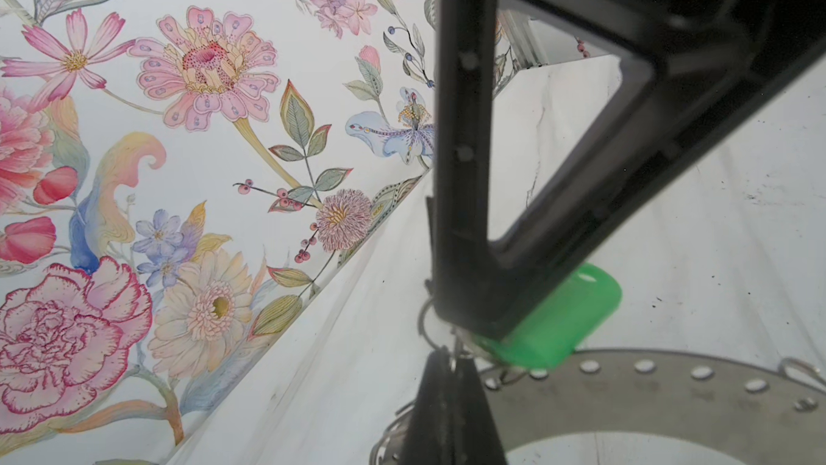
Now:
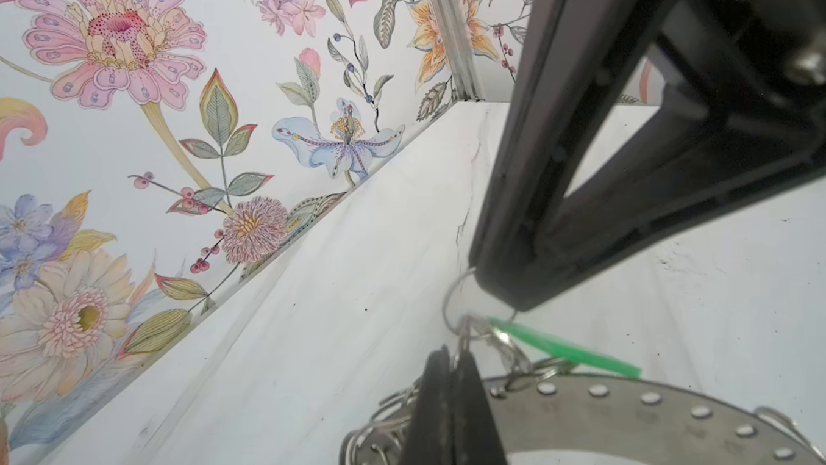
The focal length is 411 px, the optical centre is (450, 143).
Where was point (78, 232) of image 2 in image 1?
[202, 236]
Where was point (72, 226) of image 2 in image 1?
[197, 232]
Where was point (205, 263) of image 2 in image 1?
[306, 253]
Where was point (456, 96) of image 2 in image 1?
[517, 66]
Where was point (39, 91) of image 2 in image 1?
[155, 123]
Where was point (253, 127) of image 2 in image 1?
[328, 127]
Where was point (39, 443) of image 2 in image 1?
[201, 410]
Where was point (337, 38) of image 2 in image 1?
[391, 30]
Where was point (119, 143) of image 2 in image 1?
[221, 157]
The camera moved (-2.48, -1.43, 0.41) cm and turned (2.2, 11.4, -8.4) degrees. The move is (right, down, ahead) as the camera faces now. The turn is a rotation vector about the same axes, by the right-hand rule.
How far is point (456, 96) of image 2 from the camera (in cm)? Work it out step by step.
In image 1: (517, 66)
Lens distortion: small
Without the rotation = (517, 66) rotated by (-2.2, -11.4, 8.4) degrees = (444, 88)
Disparity in x = 444 − 456 = -12 px
Pixels from centre = 444 − 450 = -6 px
Depth = (focal length × move right − pixels from centre × move ahead) / disparity = (411 × (-2.48) − (-6) × 0.41) / (-12) = (-1019.28 − (-2.46)) / (-12) = -1016.82 / (-12) = 84.7 cm
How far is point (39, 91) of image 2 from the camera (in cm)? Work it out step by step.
In image 1: (155, 123)
Lens distortion: small
Without the rotation = (155, 123) rotated by (-2.2, -11.4, 8.4) degrees = (17, 79)
Disparity in x = 17 − 39 = -22 px
Pixels from centre = 17 − 450 = -433 px
Depth = (focal length × move right − pixels from centre × move ahead) / disparity = (411 × (-2.48) − (-433) × 0.41) / (-22) = (-1019.28 − (-177.53)) / (-22) = -841.75 / (-22) = 38.3 cm
